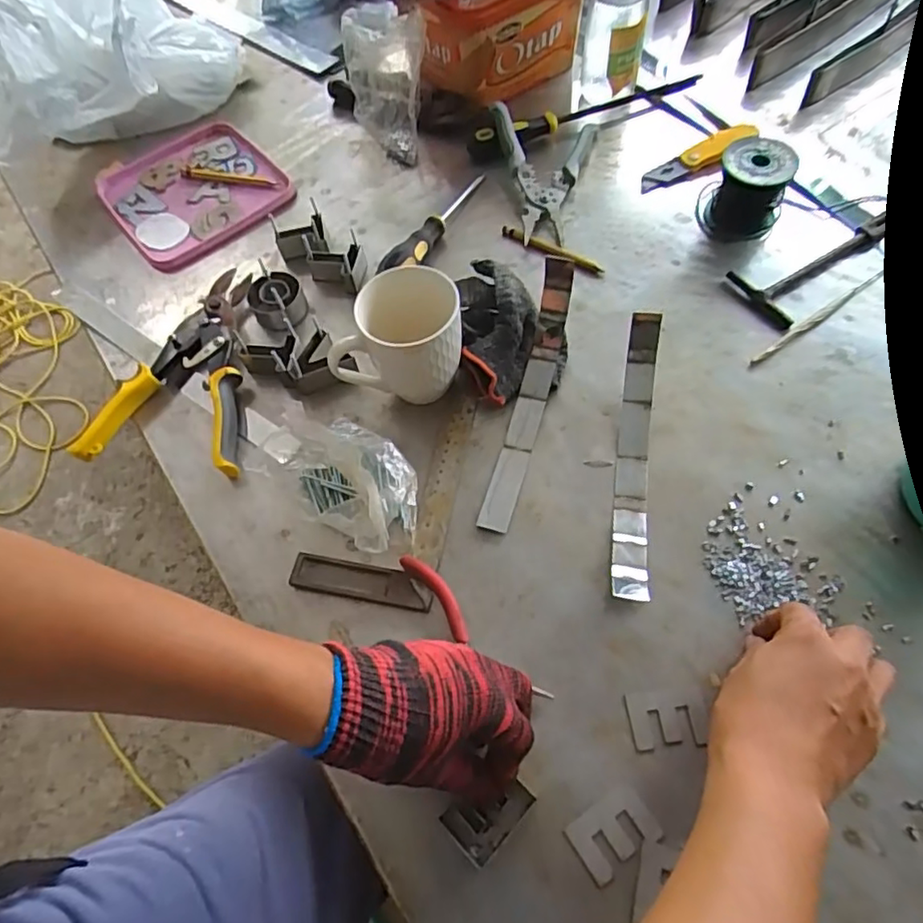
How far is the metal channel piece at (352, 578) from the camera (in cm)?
47.9
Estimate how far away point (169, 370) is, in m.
0.567
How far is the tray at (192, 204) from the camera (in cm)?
72.6
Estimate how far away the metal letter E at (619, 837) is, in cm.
39.1
